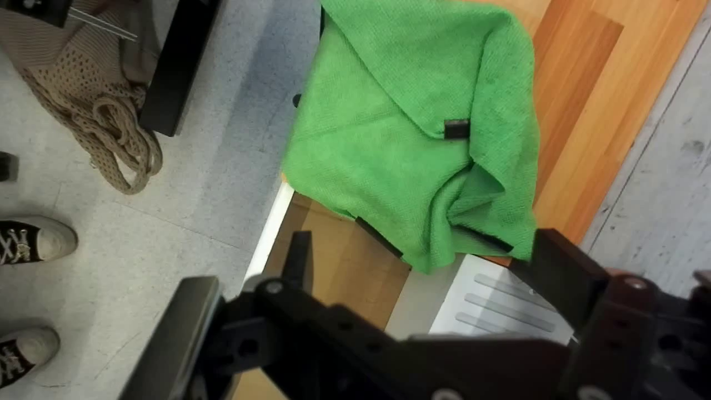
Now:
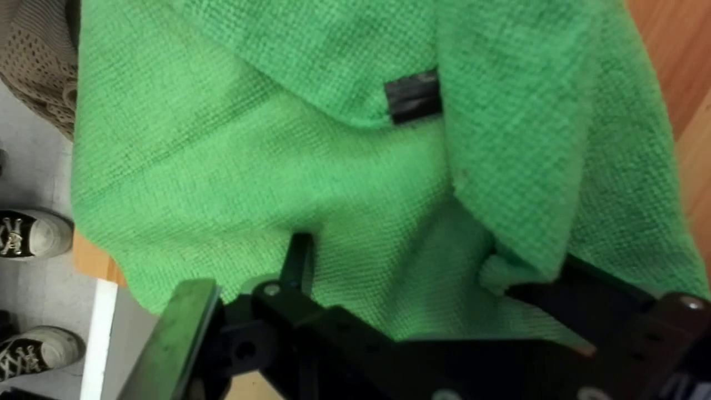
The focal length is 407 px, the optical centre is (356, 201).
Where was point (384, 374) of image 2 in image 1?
on the gripper
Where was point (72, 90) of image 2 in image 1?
[104, 106]
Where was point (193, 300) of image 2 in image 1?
on the gripper
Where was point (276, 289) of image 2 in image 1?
on the gripper
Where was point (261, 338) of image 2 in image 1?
on the gripper
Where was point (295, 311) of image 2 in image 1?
on the gripper
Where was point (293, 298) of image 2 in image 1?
on the gripper
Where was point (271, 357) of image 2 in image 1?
on the gripper
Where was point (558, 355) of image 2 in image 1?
on the gripper
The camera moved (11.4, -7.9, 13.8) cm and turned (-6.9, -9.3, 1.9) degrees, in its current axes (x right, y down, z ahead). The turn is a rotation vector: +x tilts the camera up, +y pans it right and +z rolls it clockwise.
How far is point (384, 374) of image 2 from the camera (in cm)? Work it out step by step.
Match in image 1: it moves with the camera, so can't triangulate
Depth by eye ≈ 7.6 cm
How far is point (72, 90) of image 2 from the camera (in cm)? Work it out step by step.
Match in image 1: (104, 106)
Lens distortion: small
With the camera's turn undone = (104, 106) rotated by (6.9, 9.3, -1.9) degrees = (178, 70)
Parallax in x = 178 - 72 = 106 px
Pixels from centre = 178 - 356 = -178 px
Depth = (focal length * move right - pixels from centre * move ahead) / parallax = (407 * 11.4 - (-178) * 13.8) / 106 = (4639.8 - (-2456.4)) / 106 = 7096.2 / 106 = 66.9 cm
